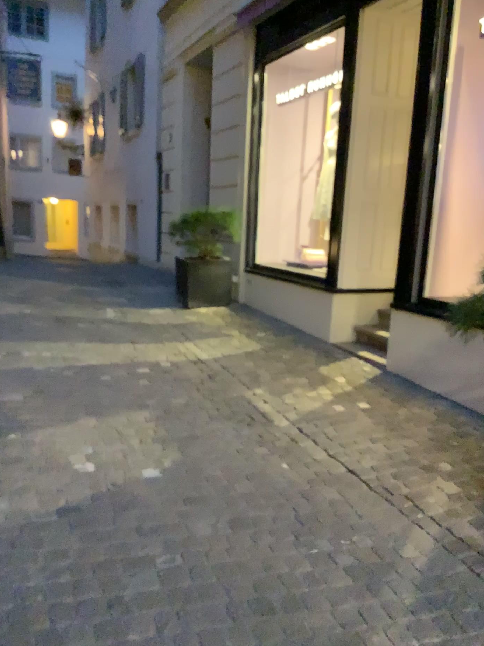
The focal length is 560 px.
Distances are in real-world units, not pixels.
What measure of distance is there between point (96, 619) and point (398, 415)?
103 inches

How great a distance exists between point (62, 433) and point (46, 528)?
923 mm

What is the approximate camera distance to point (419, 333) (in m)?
4.44

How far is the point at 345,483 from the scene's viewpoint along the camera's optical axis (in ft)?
9.67

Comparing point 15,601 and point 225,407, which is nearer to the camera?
point 15,601

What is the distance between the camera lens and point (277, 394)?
421cm

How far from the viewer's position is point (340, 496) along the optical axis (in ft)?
9.21

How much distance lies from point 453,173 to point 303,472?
9.59 feet

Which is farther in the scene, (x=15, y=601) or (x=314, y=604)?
(x=314, y=604)

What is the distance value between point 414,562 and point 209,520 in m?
0.88

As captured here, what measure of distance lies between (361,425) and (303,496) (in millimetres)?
1074

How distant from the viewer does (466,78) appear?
4457mm

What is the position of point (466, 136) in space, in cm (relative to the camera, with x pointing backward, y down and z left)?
(-445, -148, -178)

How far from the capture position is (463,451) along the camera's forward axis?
11.1ft

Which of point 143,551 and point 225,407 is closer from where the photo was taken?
point 143,551

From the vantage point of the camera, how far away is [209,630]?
5.94 feet

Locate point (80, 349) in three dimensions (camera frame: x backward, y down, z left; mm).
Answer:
(-4842, 229, 1391)

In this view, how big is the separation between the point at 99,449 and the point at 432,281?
315 centimetres

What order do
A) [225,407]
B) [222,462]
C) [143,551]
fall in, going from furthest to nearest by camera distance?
[225,407] > [222,462] > [143,551]

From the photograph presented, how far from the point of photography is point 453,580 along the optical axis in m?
2.27

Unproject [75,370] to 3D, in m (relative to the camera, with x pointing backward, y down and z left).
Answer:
(-4.23, 0.36, 1.25)

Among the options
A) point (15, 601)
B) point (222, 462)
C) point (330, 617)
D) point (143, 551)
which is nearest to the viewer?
point (15, 601)

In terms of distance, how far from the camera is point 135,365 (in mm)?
4545
